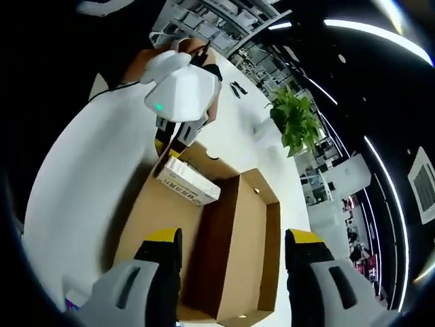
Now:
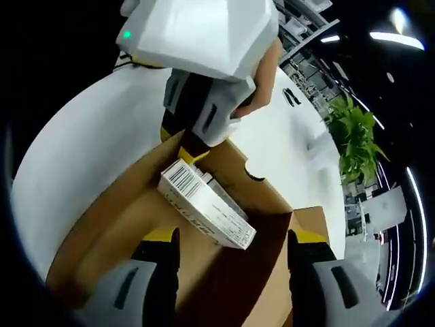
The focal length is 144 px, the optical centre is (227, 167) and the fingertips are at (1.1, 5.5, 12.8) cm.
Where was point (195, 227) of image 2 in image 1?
[184, 196]
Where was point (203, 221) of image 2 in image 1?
[190, 187]
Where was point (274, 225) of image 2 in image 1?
[231, 184]
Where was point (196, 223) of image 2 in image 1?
[185, 193]
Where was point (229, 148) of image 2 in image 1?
[196, 144]
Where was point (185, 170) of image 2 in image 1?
[176, 161]
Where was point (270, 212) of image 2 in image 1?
[226, 177]
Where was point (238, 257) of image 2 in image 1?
[215, 208]
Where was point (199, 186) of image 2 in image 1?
[185, 167]
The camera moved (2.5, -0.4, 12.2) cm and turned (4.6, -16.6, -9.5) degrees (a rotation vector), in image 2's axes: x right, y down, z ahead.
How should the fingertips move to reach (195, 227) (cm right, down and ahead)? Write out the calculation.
Same point in image 1: (184, 196)
Lens distortion: small
With the camera's turn undone = (184, 196) rotated by (-4.6, 16.6, 9.5) degrees = (221, 203)
Disparity in x = 221 - 195 = 26 px
Pixels from centre = 221 - 227 = -6 px
Depth = (focal length * move right - pixels from centre * move ahead) / disparity = (144 * 2.5 - (-6) * 12.2) / 26 = (360 - (-73.2)) / 26 = 433.2 / 26 = 16.7 cm
Right of the camera ~ -4.0 cm
Down from the camera ~ 7.6 cm
Offset = (right, down, depth) - fingertips = (-4.0, 7.6, 16.7) - (1.1, 5.5, 12.8) = (-5.1, 2.1, 3.9) cm
Would the fingertips close on that exact spot? no
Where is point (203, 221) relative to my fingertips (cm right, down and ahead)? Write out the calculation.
Same point in image 1: (190, 187)
Lens distortion: too large to triangulate
Depth ~ 14.0 cm
Right of the camera ~ -2.5 cm
Down from the camera ~ 5.7 cm
Offset = (right, down, depth) - fingertips = (-2.5, 5.7, 14.0) - (1.1, 5.5, 12.8) = (-3.6, 0.2, 1.2) cm
Would the fingertips close on that exact spot? maybe
